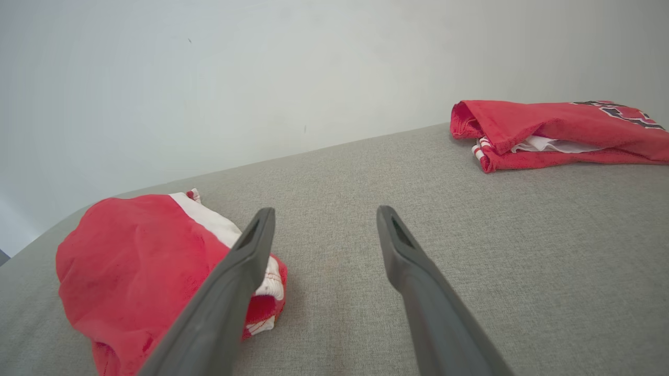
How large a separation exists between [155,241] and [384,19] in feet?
1.783

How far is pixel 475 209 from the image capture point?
9.32 inches

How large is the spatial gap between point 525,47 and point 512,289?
55.7 centimetres

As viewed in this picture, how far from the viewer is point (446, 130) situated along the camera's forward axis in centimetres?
41.0

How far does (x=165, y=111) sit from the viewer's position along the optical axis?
638mm

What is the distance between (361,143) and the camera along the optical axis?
0.454 meters

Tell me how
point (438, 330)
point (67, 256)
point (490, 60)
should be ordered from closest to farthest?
point (438, 330)
point (67, 256)
point (490, 60)

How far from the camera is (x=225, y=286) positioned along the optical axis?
70 millimetres

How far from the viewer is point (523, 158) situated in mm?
269

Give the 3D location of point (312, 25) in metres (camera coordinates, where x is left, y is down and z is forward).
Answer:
(0.045, -0.326, 0.532)

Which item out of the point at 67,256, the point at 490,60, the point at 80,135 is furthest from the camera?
the point at 80,135

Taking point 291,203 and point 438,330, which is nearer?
point 438,330

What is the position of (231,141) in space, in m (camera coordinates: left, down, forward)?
(0.264, -0.119, 0.660)

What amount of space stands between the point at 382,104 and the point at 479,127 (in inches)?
11.59

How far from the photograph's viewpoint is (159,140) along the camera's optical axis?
2.214 ft

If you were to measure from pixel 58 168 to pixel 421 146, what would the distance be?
1.041m

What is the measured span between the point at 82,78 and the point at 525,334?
3.093 feet

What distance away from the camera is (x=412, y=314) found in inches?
2.82

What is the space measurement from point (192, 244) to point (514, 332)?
26.2 centimetres

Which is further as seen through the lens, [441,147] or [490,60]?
[490,60]

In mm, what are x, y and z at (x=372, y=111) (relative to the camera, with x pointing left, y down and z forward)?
(-87, -176, 600)

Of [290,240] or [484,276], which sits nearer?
[484,276]

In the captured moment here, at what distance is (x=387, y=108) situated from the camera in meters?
0.594
